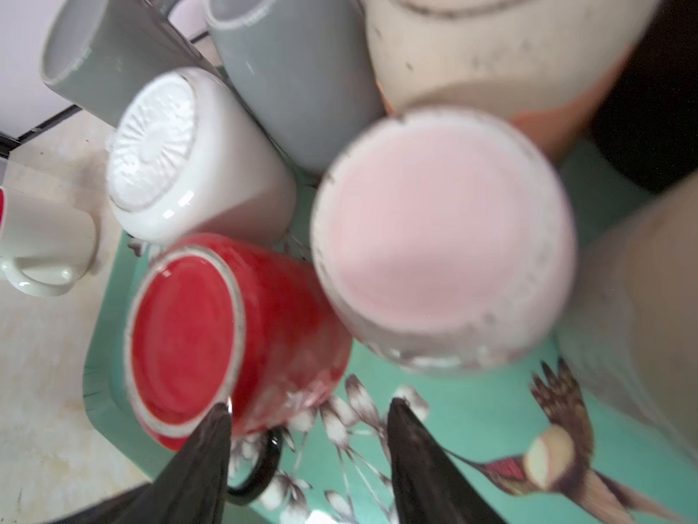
The green tray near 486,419 sits on which side of the fingers, left or right?
right
Operator question: how far should I jog the arm left/right and up/down to center on the red mug near 236,333? Measure in m. No need to be exact. Number only. Positive means right and down.
-0.03, -0.01
How far would the fingers have to move in a straight line to touch the white mug near 32,237? Measure in m. No need to be exact. Number only.
0.33
